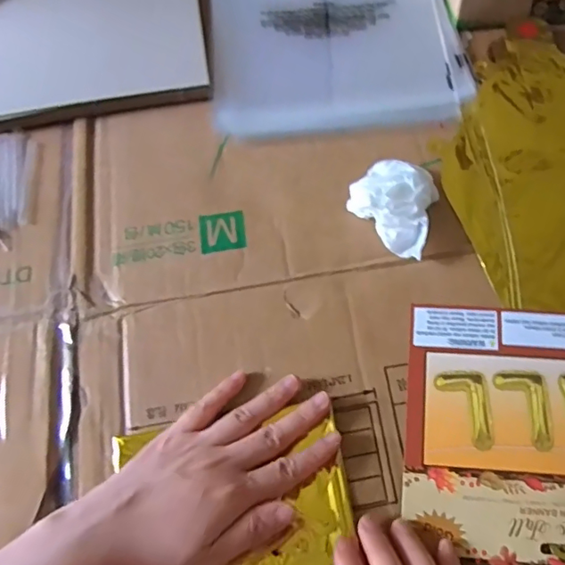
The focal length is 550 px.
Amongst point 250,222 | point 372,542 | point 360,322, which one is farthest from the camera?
point 250,222

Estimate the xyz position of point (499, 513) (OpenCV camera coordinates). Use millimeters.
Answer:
(133, 141, 313)

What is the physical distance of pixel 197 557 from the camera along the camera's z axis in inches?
11.62

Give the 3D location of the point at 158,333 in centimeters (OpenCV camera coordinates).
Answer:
(-8.3, 3.6, 39.2)

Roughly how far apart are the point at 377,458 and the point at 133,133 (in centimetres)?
32.5

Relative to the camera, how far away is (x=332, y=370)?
1.206 ft

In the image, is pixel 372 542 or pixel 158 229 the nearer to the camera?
pixel 372 542

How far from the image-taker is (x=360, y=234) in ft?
1.329

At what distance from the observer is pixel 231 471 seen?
0.317 m

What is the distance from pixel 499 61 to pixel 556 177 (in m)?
0.124

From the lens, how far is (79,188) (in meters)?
0.456

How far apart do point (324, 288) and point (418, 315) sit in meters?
0.069

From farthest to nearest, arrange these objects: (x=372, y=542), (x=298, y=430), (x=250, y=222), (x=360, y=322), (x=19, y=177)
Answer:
(x=19, y=177) > (x=250, y=222) > (x=360, y=322) > (x=298, y=430) > (x=372, y=542)

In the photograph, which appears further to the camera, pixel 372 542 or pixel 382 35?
pixel 382 35

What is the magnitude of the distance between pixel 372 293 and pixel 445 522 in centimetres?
15.7

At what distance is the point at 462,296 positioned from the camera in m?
0.374

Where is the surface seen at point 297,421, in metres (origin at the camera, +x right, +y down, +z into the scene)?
(0.011, 0.087, 0.339)

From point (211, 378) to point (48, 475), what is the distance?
11.6 cm

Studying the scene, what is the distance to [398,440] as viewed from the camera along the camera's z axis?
1.121 ft

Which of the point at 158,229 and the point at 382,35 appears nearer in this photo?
the point at 158,229

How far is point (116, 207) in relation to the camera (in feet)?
1.454

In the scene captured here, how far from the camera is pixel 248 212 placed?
429 mm

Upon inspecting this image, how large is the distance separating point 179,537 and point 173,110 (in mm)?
334
